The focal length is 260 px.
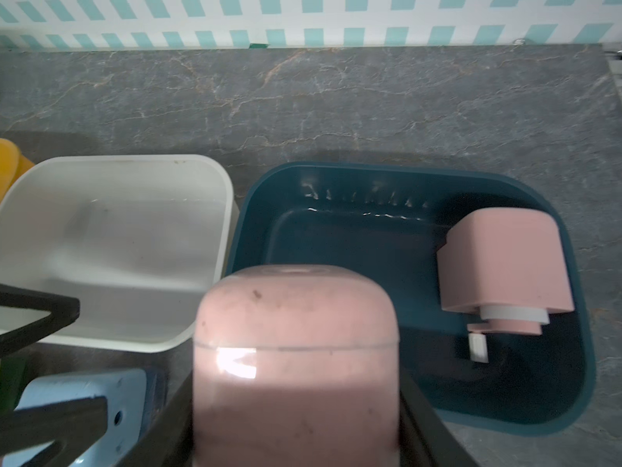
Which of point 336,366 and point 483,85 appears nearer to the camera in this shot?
point 336,366

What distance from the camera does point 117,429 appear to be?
178 millimetres

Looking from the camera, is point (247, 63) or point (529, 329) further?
point (247, 63)

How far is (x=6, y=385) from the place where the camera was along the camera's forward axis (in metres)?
0.244

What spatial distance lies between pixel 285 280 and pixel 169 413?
0.050m

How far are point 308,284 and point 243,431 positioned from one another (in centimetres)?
3.7

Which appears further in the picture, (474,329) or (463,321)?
(463,321)

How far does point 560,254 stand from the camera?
178 millimetres

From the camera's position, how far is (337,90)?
0.343 metres

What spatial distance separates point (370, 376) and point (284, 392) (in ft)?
0.074

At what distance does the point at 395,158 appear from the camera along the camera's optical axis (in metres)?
0.303

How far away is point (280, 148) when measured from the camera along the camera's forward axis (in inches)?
12.58

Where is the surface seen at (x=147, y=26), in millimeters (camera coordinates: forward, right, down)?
(408, -272, -321)

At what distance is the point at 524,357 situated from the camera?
21.3cm

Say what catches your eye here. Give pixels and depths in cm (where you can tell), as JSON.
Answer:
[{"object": "pink sharpener", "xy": [295, 363], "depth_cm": 6.6}, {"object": "white bin", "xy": [109, 162], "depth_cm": 25.9}, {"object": "dark teal bin", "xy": [372, 170]}]

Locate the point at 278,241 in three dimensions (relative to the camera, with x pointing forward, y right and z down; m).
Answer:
(0.276, -0.036, 0.007)

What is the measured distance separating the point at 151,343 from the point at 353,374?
182 mm

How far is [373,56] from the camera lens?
1.174 ft
